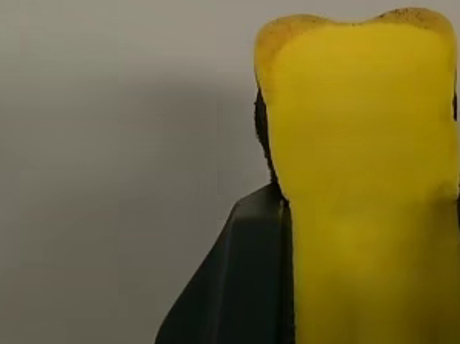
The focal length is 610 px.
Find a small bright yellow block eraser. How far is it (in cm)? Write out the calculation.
Location: (357, 95)
Endpoints: (293, 242), (458, 231)
Apparent size = sqrt((458 - 293)**2 + (242 - 231)**2) = 165 px
True size ~ 2.3 cm
Distance = focal length * true size / apparent size = 610 * 2.3 / 165 = 8.5 cm
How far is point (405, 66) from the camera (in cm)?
9.1
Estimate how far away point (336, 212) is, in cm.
8.4
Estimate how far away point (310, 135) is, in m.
0.09
